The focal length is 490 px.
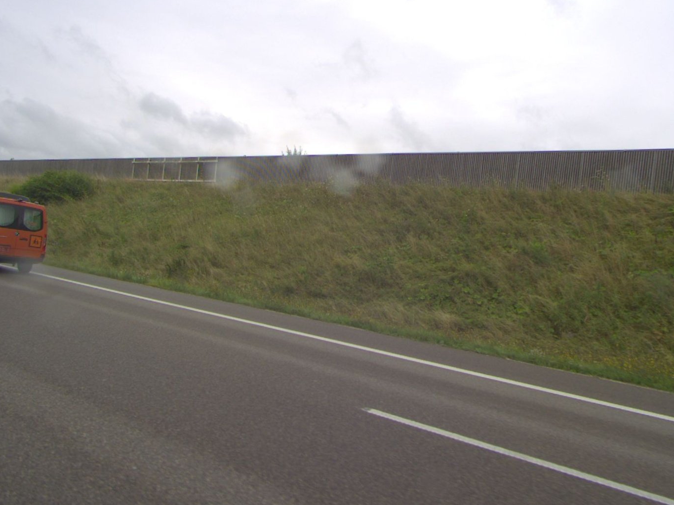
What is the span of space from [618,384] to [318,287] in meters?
12.2

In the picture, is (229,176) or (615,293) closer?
(615,293)

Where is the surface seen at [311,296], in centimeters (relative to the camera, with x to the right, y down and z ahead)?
(-104, 174, 2023)

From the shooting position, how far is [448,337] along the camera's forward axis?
1318 centimetres

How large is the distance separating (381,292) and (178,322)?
33.4ft

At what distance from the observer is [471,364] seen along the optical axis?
9629 millimetres

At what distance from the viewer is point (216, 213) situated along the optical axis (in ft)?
101

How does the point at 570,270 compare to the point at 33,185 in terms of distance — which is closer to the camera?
the point at 570,270

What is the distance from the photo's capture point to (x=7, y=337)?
701cm

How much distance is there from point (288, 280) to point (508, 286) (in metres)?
9.39

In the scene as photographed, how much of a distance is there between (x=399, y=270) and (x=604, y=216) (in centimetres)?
837

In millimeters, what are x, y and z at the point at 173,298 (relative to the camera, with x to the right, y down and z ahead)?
(-5072, 1398, 15409)

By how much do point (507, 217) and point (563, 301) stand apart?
21.1ft

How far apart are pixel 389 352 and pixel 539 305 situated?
815 cm

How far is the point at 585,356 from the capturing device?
1172 cm

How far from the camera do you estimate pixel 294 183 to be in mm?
32607

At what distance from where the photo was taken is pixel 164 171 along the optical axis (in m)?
40.3

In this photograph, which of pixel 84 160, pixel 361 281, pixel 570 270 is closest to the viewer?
pixel 570 270

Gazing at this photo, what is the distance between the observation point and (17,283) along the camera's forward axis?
13957mm

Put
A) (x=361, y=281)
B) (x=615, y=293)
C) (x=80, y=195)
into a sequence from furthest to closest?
1. (x=80, y=195)
2. (x=361, y=281)
3. (x=615, y=293)

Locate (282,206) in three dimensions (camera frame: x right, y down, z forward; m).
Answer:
(-3.13, -2.54, 28.80)

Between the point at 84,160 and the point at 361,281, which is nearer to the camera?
the point at 361,281

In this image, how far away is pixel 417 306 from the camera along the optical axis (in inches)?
689
